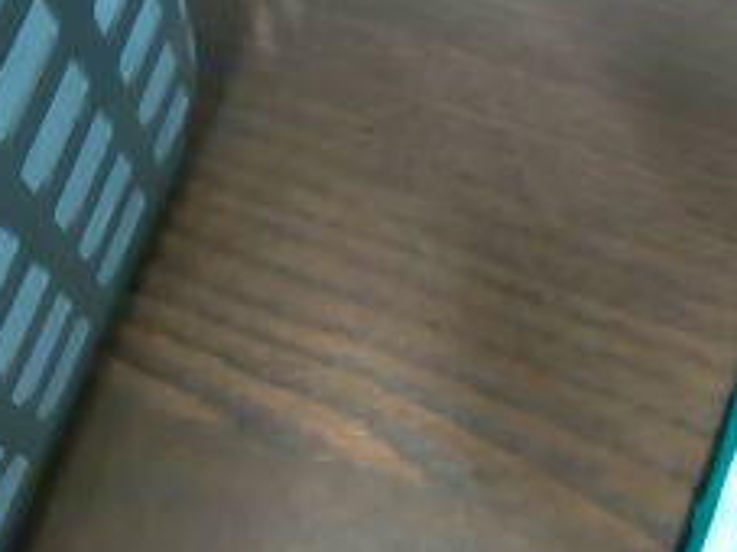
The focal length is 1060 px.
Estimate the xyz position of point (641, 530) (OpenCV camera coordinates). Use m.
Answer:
(0.081, 0.076, 0.303)

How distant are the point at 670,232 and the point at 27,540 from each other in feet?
0.693

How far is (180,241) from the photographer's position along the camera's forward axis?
13.54 inches

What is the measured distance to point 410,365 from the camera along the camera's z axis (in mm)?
325

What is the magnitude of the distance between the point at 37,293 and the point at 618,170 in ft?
0.603

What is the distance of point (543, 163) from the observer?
13.53 inches

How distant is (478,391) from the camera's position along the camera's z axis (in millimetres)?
321

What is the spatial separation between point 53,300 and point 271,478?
0.308ft

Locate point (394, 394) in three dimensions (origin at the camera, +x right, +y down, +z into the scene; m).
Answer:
(0.009, 0.036, 0.323)

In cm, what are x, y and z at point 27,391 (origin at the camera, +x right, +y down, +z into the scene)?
(-7.5, 2.6, 25.7)

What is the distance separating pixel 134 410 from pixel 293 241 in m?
0.069

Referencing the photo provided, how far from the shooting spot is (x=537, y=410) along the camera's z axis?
1.041 ft

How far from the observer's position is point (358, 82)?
35.7 centimetres

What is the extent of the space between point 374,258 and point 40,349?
0.370 feet

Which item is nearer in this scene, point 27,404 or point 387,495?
point 27,404

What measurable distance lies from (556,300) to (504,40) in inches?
3.68

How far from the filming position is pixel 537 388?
31.9 cm

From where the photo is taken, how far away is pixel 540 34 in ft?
1.177

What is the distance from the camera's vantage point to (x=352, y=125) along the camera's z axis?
1.157 feet
